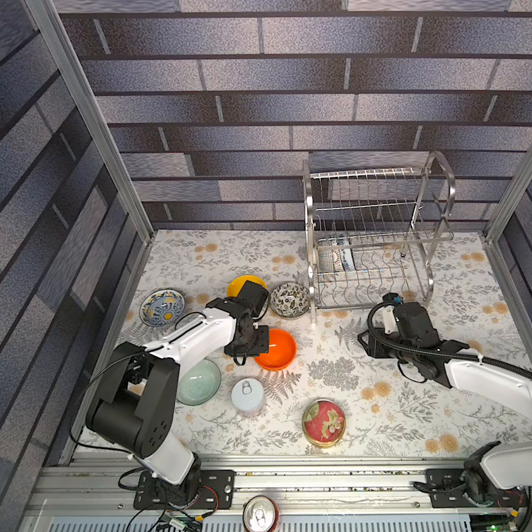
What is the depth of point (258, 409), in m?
0.824
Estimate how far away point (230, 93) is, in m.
0.911
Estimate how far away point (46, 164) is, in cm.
78.1
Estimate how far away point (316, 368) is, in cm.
93.4
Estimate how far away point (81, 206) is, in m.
0.917
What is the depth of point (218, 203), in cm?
118.4
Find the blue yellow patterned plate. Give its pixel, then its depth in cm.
(162, 309), 102.7 cm
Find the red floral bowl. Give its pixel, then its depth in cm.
(324, 422), 80.8 cm
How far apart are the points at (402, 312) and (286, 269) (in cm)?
49.3
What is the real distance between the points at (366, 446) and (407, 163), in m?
0.783
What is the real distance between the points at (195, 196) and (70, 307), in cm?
48.4
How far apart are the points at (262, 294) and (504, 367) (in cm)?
46.7
